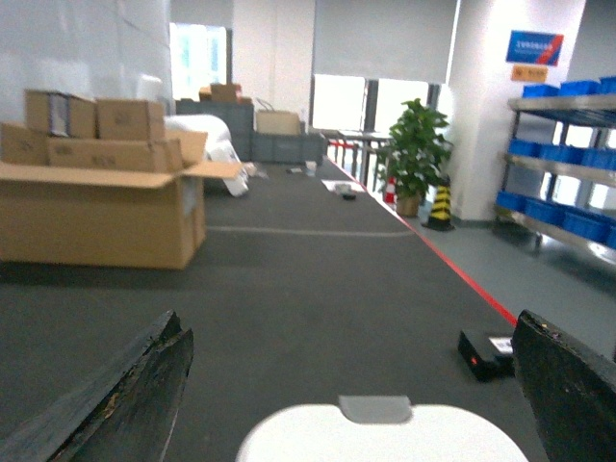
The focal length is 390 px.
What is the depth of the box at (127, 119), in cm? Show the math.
True size ≈ 16.0 cm
Opposite edges: (97, 119), (163, 119)
Size in the image = 163 − 97 = 66 px
Depth = focal length × true size / size in the image = 390 × 16.0 / 66 = 94.5 cm
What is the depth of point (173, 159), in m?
1.079
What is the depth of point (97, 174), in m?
0.897
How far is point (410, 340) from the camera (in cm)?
77.1
